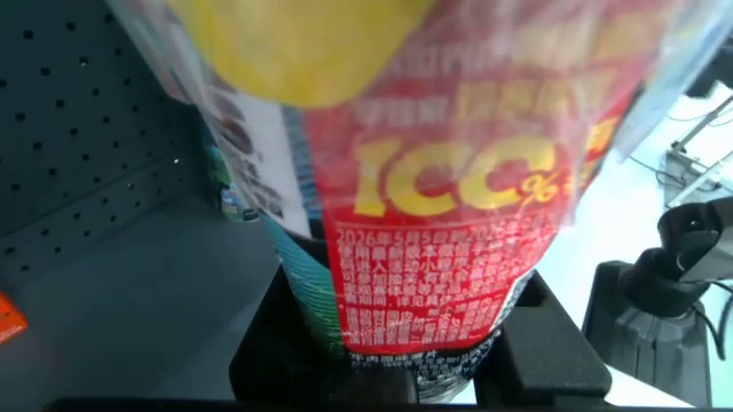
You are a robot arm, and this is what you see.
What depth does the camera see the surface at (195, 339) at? 10.8 in
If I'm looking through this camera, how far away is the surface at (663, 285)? 16.6 in
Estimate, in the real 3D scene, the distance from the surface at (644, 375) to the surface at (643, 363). 0.6 in
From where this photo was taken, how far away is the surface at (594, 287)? 19.6 in
